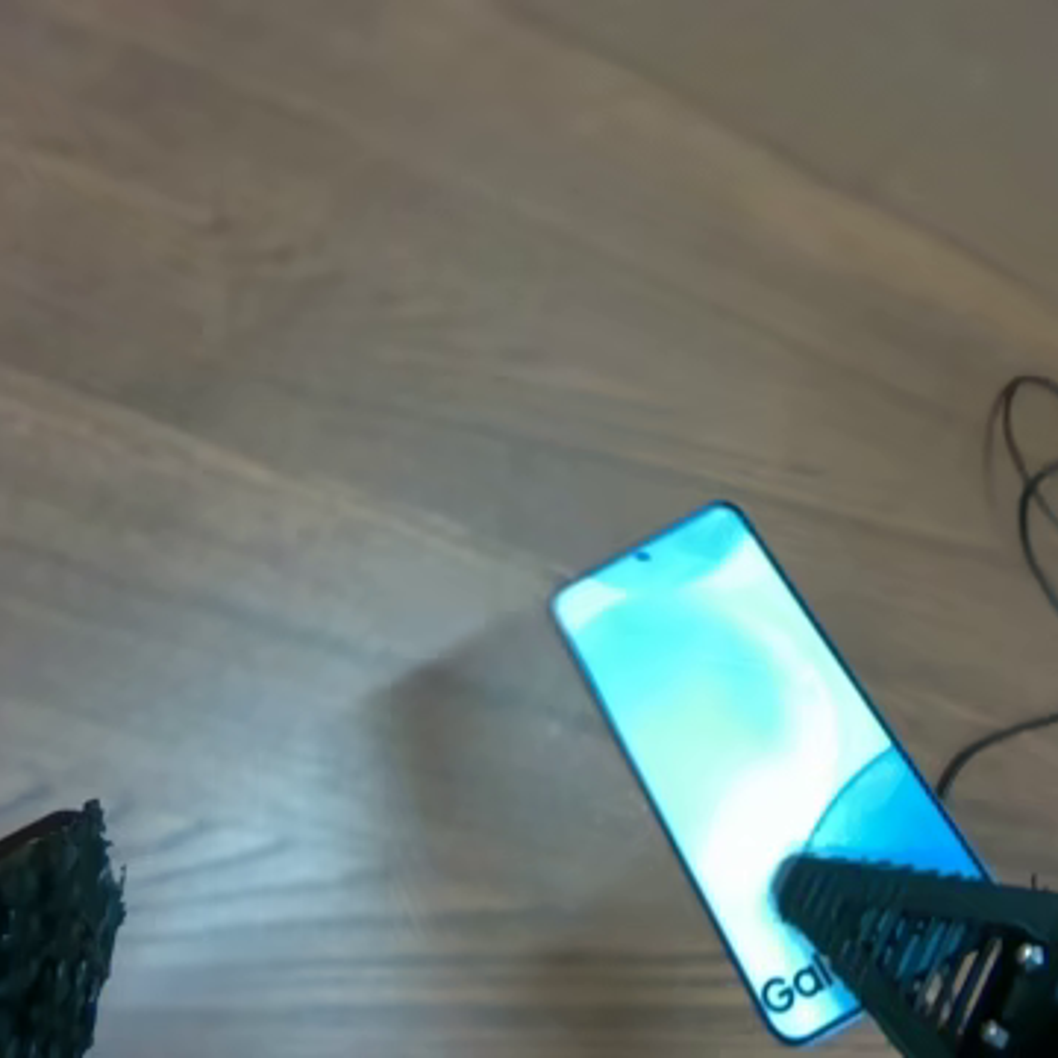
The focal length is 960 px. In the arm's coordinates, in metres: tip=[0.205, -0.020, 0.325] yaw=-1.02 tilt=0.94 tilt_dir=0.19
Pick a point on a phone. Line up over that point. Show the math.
Phone: at (745, 721)
Where the gripper would land: (205, 908)
Gap right in the picture ≈ 0.133 m
Gap up in the picture ≈ 0.056 m
Picture right, in the arm's axes = (cos(yaw), sin(yaw)) = (cos(-1.02), sin(-1.02)) = (0.523, -0.852)
Picture up, in the arm's axes = (-sin(yaw), cos(yaw)) = (0.852, 0.523)
Move = gap right * picture right + gap up * picture up = 0.133 * (0.523, -0.852) + 0.056 * (0.852, 0.523) = (0.117, -0.084) m
Goal = tip + move = (0.205, -0.020) + (0.117, -0.084) = (0.322, -0.104) m
Distance to move = sqrt(0.117^2 + (-0.084)^2) = 0.144 m
Lined up before moving (within 0.02 m)? 0.144 >= 0.02, so no
